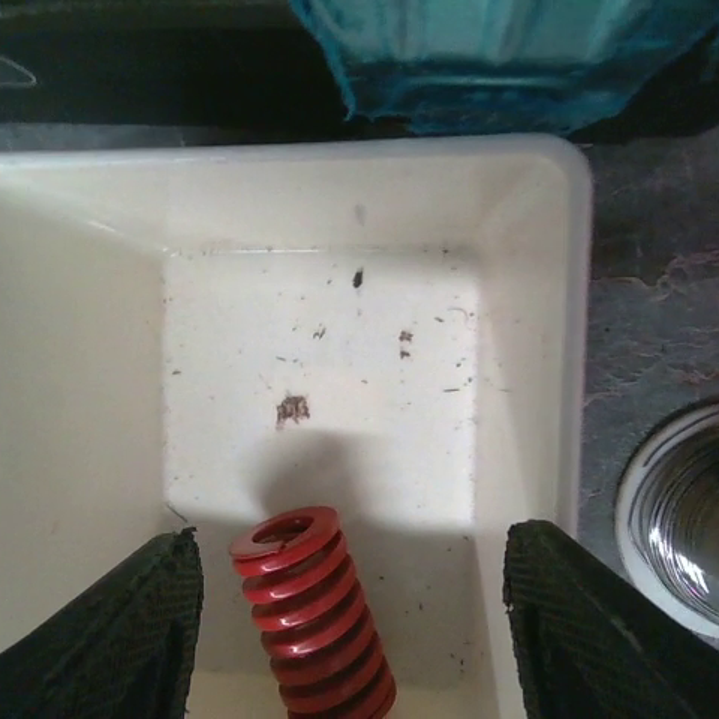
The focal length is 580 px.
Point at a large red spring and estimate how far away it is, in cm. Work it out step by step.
Location: (292, 560)
Endpoints: (261, 640), (365, 604)
Size in the image = √((365 − 261)² + (640 − 604)²) = 110 px
Real size ≈ 2.7 cm
Distance from the camera = focal length × real size / size in the image = 580 × 2.7 / 110 = 14.2 cm
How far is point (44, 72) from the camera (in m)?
0.111
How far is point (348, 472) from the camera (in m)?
0.166
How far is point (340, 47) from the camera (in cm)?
7.3
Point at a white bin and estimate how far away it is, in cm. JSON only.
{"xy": [152, 295], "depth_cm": 16.4}
